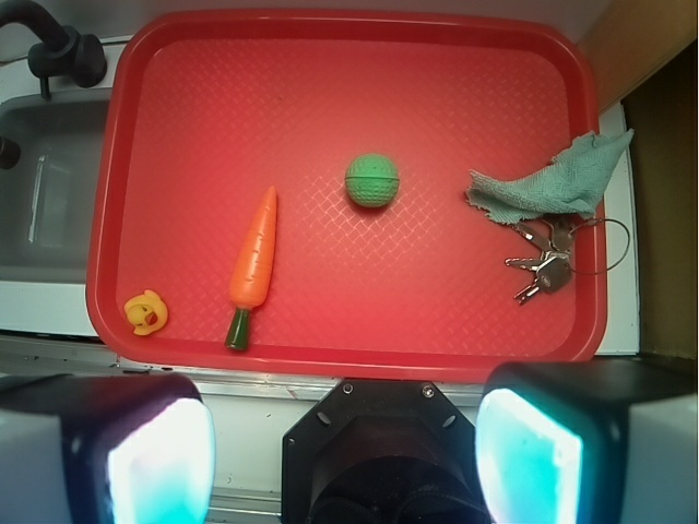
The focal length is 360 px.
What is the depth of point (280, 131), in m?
0.31
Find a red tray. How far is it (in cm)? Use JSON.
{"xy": [328, 355], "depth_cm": 28.4}
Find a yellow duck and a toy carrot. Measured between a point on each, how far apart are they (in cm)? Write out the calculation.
Yellow duck: at (144, 312), depth ≈ 28.5 cm
Toy carrot: at (253, 263), depth ≈ 28.1 cm
Difference in the image plane ≈ 9.8 cm
Depth difference = 28.5 - 28.1 = 0.4 cm
Straight-line distance = sqrt(difference in the image plane^2 + depth difference^2) = sqrt(9.8^2 + 0.4^2) = 9.8 cm
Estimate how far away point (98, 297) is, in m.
0.29
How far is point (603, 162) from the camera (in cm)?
27.2
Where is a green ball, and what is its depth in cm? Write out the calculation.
Position in the image: (371, 180)
Opposite edges: (345, 181), (399, 181)
Size in pixels = 399 - 345 = 54 px
True size ≈ 4.2 cm
Distance from the camera = focal length * true size / size in pixels = 360 * 4.2 / 54 = 28.0 cm
